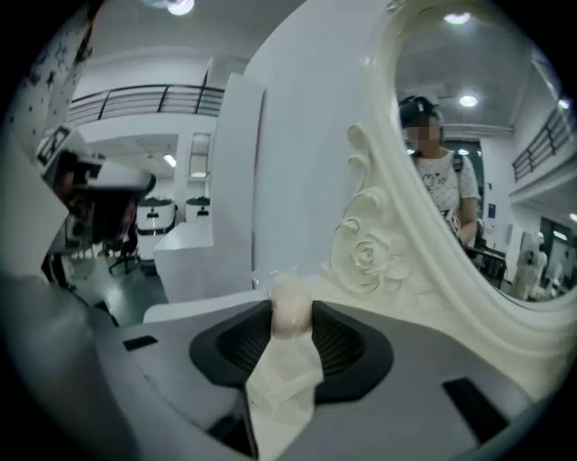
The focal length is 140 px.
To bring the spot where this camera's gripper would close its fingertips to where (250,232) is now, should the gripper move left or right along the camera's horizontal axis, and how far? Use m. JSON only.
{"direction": "left", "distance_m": 0.252}

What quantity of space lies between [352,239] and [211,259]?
83.4 centimetres

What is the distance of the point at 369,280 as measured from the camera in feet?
0.675

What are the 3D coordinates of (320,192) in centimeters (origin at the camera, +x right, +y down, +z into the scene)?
(8.2, -10.8, 35.8)

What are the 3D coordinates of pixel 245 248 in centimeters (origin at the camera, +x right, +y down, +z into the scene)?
(-29.4, 11.3, 87.1)

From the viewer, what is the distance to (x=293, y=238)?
48.2cm

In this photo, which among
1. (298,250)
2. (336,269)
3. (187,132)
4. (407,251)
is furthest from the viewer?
(187,132)

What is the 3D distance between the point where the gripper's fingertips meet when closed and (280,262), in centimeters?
47.5

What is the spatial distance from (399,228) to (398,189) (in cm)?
5.4

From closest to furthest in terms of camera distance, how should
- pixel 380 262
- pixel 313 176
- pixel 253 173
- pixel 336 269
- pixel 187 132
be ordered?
pixel 380 262, pixel 336 269, pixel 313 176, pixel 253 173, pixel 187 132

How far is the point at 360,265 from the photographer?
0.208 m

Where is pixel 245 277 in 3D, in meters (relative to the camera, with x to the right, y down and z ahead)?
(-0.320, 0.329, 0.926)

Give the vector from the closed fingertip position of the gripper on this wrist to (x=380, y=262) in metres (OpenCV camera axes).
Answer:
(0.146, -0.006, 0.078)

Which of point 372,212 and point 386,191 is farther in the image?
point 372,212

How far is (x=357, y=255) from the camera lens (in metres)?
0.212

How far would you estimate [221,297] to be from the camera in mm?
333

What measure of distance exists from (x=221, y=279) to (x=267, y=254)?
431mm

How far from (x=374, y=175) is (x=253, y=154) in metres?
0.775

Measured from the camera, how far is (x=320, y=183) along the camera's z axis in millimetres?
355

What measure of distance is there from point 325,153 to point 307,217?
0.618 feet

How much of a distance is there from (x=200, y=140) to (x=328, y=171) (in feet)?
6.104

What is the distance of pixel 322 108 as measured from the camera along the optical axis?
0.311 metres

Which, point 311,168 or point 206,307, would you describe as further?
point 311,168

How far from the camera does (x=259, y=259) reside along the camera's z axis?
80.6cm

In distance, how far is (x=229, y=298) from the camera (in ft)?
1.093

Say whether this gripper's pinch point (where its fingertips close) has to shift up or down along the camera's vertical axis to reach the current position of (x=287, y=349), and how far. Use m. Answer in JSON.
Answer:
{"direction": "down", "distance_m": 0.115}

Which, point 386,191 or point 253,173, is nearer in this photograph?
point 386,191
